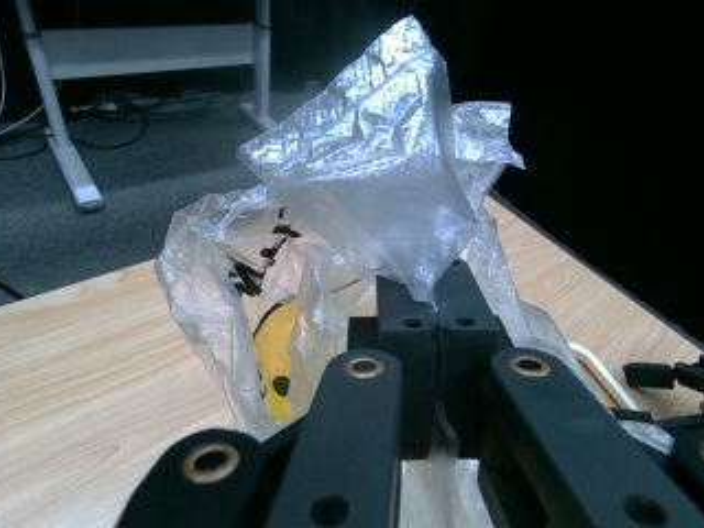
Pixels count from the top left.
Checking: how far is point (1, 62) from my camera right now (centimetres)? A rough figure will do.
Roughly 155cm.
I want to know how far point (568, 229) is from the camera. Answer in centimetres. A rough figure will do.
About 122cm.
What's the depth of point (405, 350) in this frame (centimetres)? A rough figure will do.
Around 8cm.
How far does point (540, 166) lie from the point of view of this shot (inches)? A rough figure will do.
Its depth is about 49in.
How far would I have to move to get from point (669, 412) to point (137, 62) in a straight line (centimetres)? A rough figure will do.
Looks like 182cm.
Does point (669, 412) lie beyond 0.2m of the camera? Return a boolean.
true
